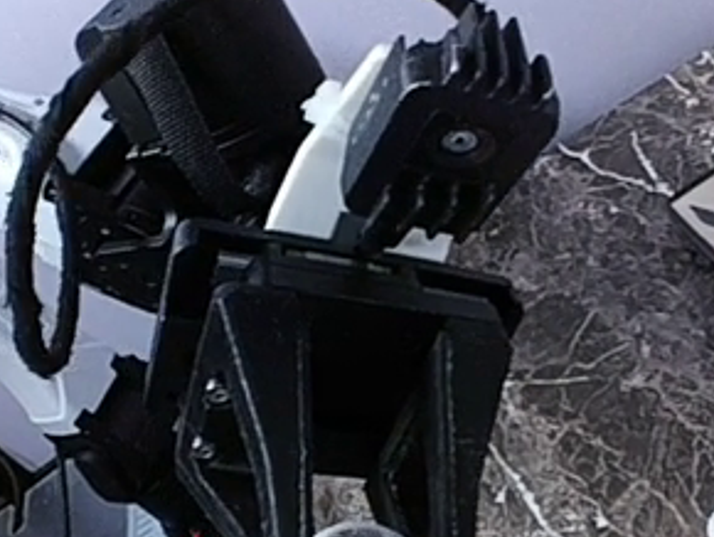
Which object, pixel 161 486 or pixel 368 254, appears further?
pixel 161 486

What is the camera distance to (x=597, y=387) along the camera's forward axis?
0.50m

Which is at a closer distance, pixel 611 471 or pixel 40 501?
pixel 611 471

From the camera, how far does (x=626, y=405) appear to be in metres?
0.48

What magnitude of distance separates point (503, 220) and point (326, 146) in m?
0.49

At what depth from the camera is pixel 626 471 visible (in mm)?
446

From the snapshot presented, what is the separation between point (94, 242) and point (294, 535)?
190mm

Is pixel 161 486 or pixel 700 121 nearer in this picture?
pixel 161 486

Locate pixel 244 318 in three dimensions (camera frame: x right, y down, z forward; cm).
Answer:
(-2.6, 1.2, 19.8)

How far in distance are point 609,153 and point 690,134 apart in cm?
7.1

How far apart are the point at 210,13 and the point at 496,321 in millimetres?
126

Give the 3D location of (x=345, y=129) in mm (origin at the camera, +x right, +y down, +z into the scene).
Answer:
(-3, -34, 207)

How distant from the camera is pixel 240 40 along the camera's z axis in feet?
0.84

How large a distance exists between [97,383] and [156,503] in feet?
0.36

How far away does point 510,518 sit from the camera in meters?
0.47

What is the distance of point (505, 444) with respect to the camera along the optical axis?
513mm

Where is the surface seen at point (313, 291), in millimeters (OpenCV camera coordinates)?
(-11, 6, 211)

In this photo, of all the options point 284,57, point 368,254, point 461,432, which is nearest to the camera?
point 461,432

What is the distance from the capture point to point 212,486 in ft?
0.70

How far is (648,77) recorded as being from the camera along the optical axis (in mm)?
771

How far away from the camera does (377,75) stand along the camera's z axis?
190mm

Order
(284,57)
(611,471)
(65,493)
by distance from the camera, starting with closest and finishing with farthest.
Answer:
1. (284,57)
2. (611,471)
3. (65,493)

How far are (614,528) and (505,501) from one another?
0.07 m
